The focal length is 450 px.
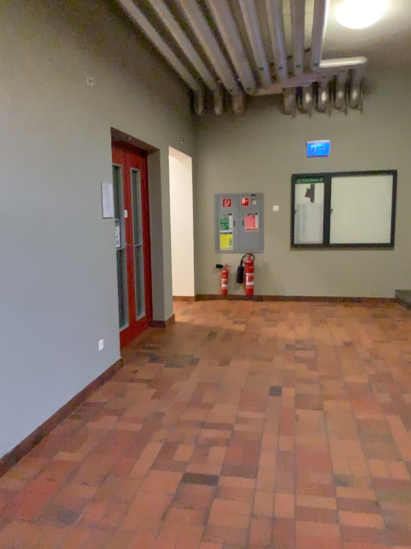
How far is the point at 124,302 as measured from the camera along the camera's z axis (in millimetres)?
4586

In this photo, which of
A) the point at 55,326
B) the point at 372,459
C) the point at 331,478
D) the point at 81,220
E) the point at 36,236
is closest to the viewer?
the point at 331,478

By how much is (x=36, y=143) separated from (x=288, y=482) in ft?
8.09

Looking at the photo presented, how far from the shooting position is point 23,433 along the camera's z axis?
2.71 m

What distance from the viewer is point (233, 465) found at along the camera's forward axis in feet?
8.44

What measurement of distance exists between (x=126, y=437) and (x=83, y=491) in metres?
0.57

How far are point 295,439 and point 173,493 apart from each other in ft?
2.97

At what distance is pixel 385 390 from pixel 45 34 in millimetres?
3571

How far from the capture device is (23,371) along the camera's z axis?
2730 millimetres

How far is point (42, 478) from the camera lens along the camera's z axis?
8.11 feet

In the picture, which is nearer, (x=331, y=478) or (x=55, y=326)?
(x=331, y=478)

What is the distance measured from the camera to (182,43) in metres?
4.56

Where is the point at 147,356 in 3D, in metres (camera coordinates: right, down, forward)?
(-0.58, 0.89, 4.62)

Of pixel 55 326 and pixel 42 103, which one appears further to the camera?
pixel 55 326

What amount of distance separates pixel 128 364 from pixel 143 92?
2.83 meters

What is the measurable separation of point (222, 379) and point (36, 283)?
184 centimetres

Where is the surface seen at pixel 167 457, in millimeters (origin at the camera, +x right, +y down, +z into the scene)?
(-222, 1110, 2670)

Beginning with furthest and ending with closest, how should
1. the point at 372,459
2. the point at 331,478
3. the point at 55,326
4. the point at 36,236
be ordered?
the point at 55,326, the point at 36,236, the point at 372,459, the point at 331,478

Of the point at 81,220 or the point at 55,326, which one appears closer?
the point at 55,326

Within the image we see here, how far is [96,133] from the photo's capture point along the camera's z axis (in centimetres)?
371

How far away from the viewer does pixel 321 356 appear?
4.49 m

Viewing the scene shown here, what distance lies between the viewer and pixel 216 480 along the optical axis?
243 cm

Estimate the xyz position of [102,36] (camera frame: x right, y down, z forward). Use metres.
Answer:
(-0.85, -1.94, 3.79)
